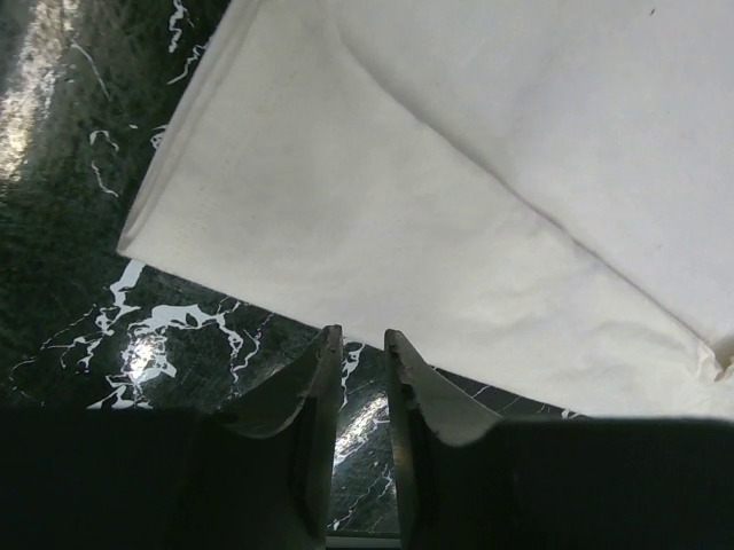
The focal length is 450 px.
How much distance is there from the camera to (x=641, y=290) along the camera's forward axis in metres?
0.278

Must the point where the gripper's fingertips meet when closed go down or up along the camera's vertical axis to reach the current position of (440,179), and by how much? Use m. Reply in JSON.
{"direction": "up", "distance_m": 0.060}

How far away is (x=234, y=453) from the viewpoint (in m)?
0.045

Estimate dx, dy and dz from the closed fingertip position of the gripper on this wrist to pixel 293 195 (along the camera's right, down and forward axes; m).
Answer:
(-0.027, -0.051, 0.020)

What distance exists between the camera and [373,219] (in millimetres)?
184

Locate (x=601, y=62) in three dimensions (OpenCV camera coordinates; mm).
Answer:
(93, -87, 177)

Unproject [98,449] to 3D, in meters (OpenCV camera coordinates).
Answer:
(-0.020, 0.013, 0.032)

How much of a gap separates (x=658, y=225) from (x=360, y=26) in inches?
7.85

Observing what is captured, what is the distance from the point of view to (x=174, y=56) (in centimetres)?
13.4

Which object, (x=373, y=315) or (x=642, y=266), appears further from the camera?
(x=642, y=266)

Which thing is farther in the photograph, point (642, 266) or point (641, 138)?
point (642, 266)

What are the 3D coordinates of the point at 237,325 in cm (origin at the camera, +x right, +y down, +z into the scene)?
(-5.9, 2.1, 20.1)

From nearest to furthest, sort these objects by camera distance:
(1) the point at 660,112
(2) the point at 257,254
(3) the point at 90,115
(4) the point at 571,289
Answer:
1. (3) the point at 90,115
2. (2) the point at 257,254
3. (1) the point at 660,112
4. (4) the point at 571,289

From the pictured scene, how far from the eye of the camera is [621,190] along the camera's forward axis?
22.2 cm

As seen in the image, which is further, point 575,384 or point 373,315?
point 575,384

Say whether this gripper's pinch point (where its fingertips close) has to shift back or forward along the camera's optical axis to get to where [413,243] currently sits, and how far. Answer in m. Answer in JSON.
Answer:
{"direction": "forward", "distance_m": 0.048}

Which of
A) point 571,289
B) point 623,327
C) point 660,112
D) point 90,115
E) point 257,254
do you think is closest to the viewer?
point 90,115

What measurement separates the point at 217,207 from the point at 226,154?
0.069 ft

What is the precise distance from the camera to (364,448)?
28.8cm

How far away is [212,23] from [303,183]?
0.058 meters

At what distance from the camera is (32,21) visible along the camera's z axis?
0.120 meters

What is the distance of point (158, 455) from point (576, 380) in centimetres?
32.7

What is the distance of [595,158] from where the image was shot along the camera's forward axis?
205 mm

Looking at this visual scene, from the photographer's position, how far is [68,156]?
0.141 m

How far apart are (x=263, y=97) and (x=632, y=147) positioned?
6.69 inches

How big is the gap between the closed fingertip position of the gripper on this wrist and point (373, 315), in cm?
6.6

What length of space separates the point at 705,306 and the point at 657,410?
0.385 ft
